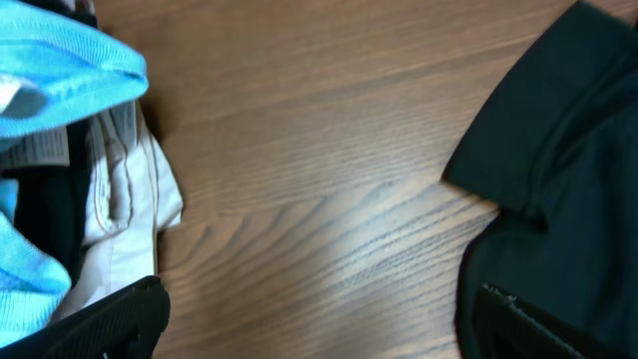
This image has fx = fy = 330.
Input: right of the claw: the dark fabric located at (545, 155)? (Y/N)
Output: Y
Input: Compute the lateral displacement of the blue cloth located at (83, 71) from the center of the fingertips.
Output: Left by 13.5 centimetres
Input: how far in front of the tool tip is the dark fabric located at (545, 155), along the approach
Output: 16.7 centimetres
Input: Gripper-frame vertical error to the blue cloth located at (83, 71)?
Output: Up by 4.8 centimetres
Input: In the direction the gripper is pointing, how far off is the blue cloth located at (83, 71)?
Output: 12.1 centimetres
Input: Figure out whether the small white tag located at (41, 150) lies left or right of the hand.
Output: Left
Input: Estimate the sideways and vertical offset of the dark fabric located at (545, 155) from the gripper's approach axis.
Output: Right by 17.9 centimetres, down by 2.2 centimetres
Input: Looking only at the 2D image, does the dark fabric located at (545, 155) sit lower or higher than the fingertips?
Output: Higher
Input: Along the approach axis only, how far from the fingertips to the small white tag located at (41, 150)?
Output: 9.7 centimetres
